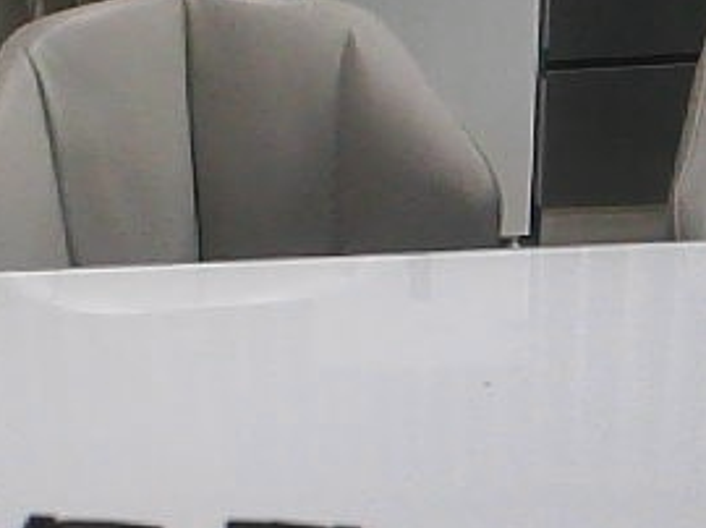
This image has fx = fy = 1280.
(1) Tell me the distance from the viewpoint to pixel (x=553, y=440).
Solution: From the lens, pixel (x=553, y=440) is about 62.4 centimeters away.
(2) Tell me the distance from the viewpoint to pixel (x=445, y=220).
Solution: From the lens, pixel (x=445, y=220) is about 112.8 centimeters away.
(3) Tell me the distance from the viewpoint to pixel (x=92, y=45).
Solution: From the lens, pixel (x=92, y=45) is about 117.0 centimeters away.
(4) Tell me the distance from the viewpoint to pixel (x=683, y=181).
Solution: From the lens, pixel (x=683, y=181) is about 104.7 centimeters away.
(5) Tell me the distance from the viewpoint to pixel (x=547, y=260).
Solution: From the lens, pixel (x=547, y=260) is about 90.7 centimeters away.
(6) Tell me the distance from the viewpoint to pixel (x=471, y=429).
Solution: From the lens, pixel (x=471, y=429) is about 63.8 centimeters away.
